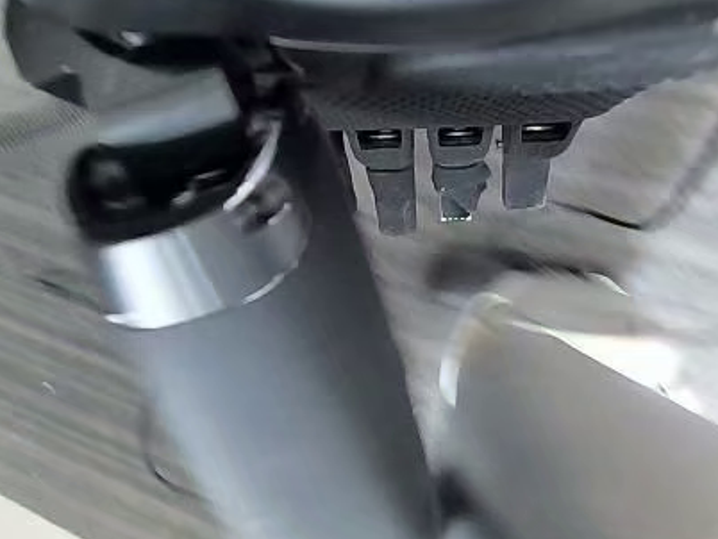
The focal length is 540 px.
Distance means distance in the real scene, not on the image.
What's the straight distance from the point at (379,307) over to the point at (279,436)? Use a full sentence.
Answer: As the crow flies, the point at (379,307) to the point at (279,436) is 23 mm.
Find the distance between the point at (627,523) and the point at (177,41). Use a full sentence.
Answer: The point at (627,523) and the point at (177,41) are 156 mm apart.
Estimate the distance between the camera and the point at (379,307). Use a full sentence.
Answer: From the viewpoint of this photo, the point at (379,307) is 81 mm away.
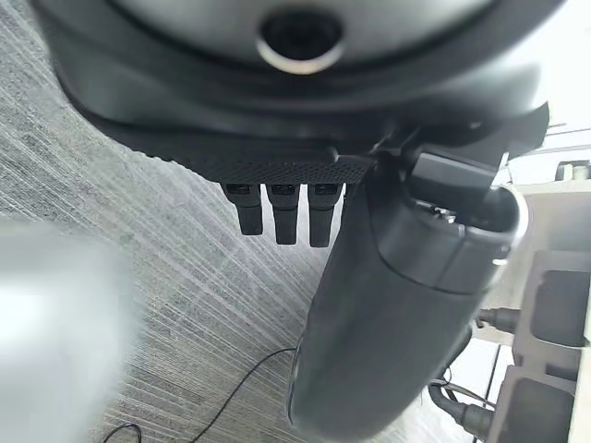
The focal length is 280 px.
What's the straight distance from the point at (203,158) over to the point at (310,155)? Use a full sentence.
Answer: As the crow flies, the point at (203,158) to the point at (310,155) is 25 mm.
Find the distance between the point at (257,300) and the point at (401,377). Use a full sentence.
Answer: The point at (257,300) and the point at (401,377) are 862 mm apart.
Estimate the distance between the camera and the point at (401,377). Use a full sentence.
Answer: From the viewpoint of this photo, the point at (401,377) is 69 mm away.
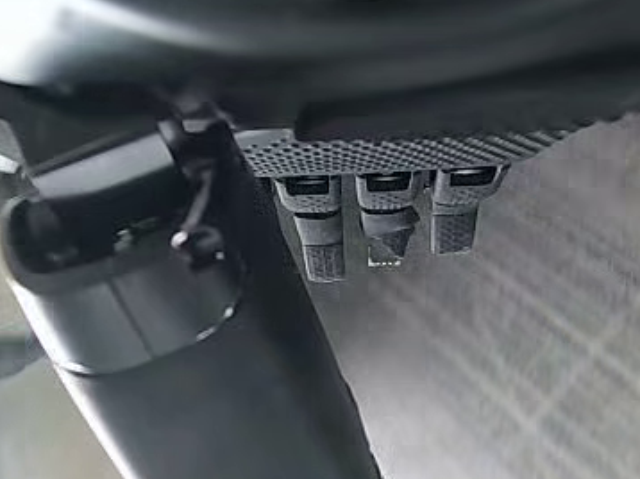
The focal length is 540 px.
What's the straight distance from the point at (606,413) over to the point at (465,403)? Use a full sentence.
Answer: As the crow flies, the point at (606,413) to the point at (465,403) is 218 mm.
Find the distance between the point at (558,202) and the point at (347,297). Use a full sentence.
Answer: The point at (558,202) and the point at (347,297) are 433 mm apart.
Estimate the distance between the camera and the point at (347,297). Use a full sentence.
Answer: From the viewpoint of this photo, the point at (347,297) is 1016 mm away.
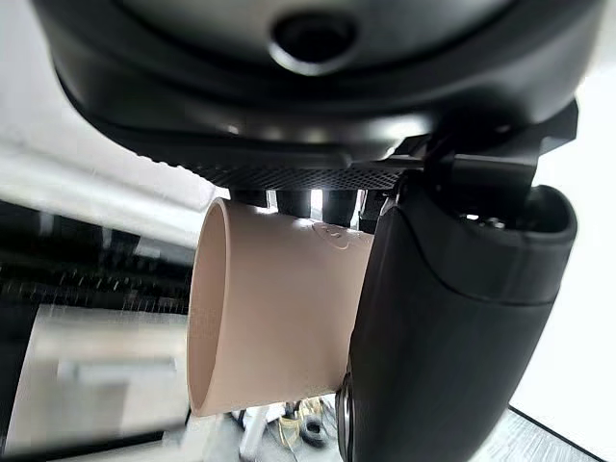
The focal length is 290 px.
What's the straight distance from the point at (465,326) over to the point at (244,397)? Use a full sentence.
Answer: As the crow flies, the point at (465,326) to the point at (244,397) is 66 mm.
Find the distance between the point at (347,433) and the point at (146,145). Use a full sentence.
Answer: The point at (347,433) and the point at (146,145) are 91 mm apart.
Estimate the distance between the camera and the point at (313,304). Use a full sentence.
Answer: From the viewpoint of this photo, the point at (313,304) is 97 mm away.
